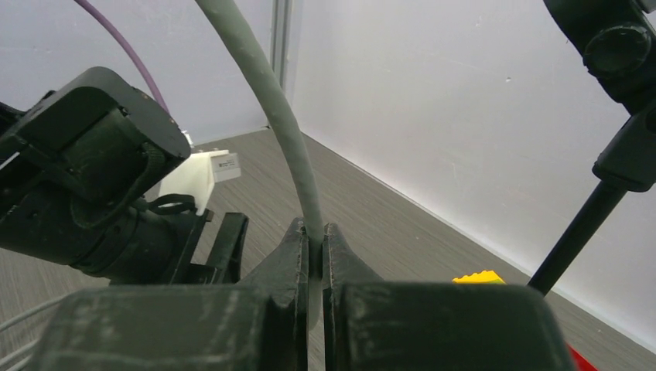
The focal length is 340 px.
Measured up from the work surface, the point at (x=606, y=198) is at 25.9 centimetres.
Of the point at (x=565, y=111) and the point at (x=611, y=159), the point at (x=565, y=111) is lower.
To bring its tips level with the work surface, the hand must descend 22.9 centimetres.
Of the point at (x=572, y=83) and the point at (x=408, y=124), the point at (x=408, y=124) is lower.
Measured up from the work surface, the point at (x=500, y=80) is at 23.3 centimetres.
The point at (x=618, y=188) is 26.6 centimetres above the work surface.
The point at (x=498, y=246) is 0.0 centimetres above the work surface.
